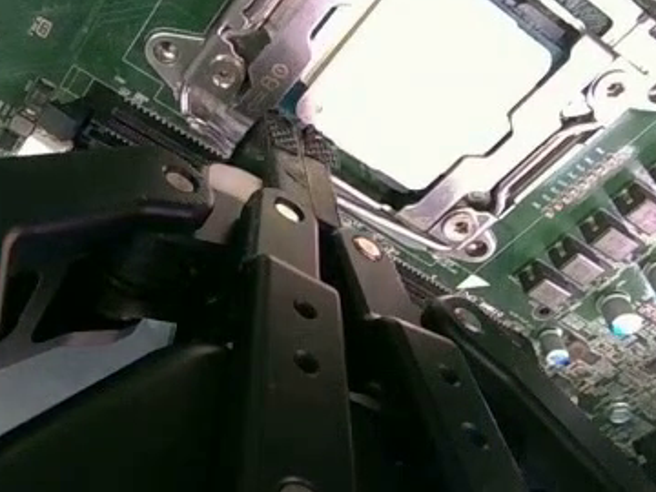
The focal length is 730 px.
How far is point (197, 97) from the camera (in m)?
0.161
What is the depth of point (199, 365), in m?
0.084
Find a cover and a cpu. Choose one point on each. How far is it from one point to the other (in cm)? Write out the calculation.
Cover: at (600, 70), depth ≈ 14.9 cm
Cpu: at (429, 59), depth ≈ 14.9 cm
Gap in the image plane ≈ 3.6 cm
Depth gap = 14.9 − 14.9 = 0.0 cm
Distance = √(gap in the image plane² + depth gap²) = √(3.6² + 0.0²) = 3.6 cm
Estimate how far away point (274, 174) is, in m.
0.135
